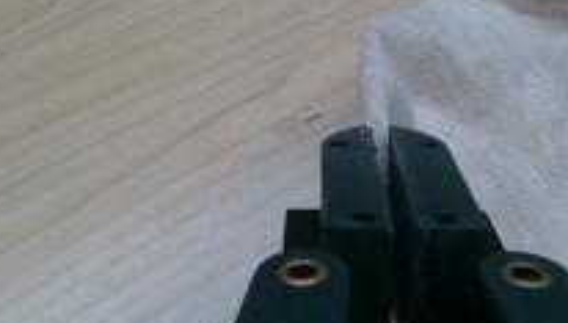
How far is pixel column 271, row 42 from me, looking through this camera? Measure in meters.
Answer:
0.235m.
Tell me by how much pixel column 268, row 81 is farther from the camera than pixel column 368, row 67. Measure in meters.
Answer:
0.084m.
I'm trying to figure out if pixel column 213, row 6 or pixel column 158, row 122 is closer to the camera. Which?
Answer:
Pixel column 158, row 122.
